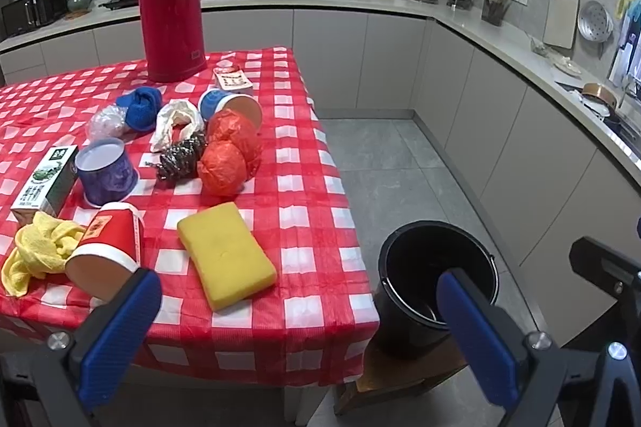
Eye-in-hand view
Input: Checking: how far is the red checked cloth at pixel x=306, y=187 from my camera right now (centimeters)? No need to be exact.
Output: Somewhere near 39 centimeters.
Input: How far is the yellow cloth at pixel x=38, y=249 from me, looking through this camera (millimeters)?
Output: The camera is 247 millimeters from the yellow cloth at pixel x=38, y=249.
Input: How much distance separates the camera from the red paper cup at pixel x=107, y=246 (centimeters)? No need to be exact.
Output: Looks like 24 centimeters.
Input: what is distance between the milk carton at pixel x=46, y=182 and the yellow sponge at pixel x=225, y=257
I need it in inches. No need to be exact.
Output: I get 10 inches.
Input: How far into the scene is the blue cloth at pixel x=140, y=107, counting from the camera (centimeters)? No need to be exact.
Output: Close to 46 centimeters.
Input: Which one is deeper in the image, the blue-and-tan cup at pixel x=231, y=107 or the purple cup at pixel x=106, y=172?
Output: Looks like the blue-and-tan cup.
